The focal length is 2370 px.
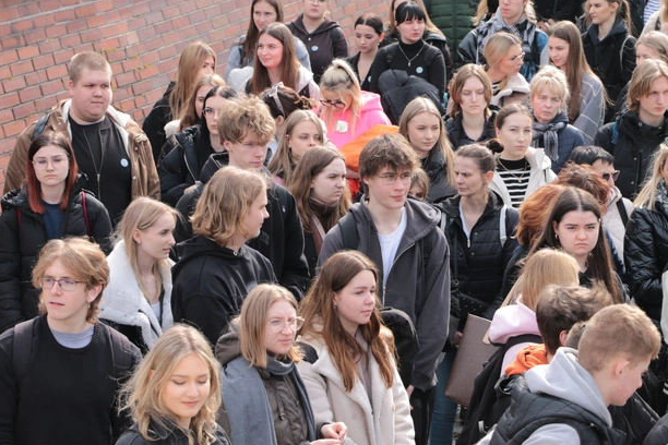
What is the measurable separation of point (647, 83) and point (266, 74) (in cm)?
295

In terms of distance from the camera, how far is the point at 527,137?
49.2 feet

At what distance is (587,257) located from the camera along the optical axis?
477 inches

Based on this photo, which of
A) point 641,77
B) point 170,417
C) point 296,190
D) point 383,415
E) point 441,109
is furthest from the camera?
point 441,109

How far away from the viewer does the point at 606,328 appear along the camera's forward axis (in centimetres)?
809

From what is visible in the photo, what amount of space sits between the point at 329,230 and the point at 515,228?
1045 mm

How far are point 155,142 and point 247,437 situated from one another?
27.2 ft

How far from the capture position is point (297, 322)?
10.0m

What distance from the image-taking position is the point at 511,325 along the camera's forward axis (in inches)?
403

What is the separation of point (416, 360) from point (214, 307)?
150 centimetres

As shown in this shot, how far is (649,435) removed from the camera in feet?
29.1

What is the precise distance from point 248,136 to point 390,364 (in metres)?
2.59

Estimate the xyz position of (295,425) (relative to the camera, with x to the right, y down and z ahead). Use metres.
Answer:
(-0.16, 0.84, 9.77)

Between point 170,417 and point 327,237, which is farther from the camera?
point 327,237

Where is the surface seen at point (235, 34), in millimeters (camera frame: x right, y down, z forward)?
(-945, -1801, 22702)

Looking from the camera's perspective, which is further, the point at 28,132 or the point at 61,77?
the point at 61,77

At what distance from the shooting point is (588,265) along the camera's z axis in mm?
12087

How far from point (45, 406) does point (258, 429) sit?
2.83ft

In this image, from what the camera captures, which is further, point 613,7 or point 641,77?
point 613,7

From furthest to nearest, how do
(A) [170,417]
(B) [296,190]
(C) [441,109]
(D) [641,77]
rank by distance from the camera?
(C) [441,109], (D) [641,77], (B) [296,190], (A) [170,417]

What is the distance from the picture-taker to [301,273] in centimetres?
1265

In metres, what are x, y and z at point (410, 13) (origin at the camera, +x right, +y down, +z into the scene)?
(0.63, -1.71, 19.40)

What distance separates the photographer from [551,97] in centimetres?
1650
